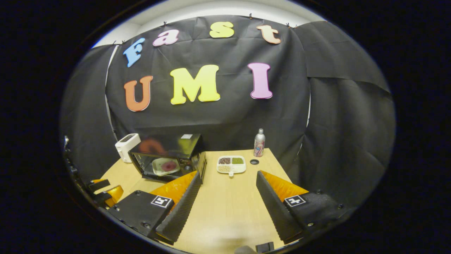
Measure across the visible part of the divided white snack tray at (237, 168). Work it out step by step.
Actual span ≈ 15.8 cm
Edge pixels: (217, 164), (245, 164)
Span in pixels = 245 - 217 = 28 px
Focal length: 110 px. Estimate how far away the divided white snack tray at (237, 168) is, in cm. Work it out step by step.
Distance from the camera = focal length · actual span / span in pixels = 110 · 15.8 / 28 = 62.1 cm
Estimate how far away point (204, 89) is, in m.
0.707
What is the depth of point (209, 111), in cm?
75.3
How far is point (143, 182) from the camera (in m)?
0.423
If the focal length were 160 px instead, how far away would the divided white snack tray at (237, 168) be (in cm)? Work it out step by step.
Distance from the camera = focal length · actual span / span in pixels = 160 · 15.8 / 28 = 90.3 cm
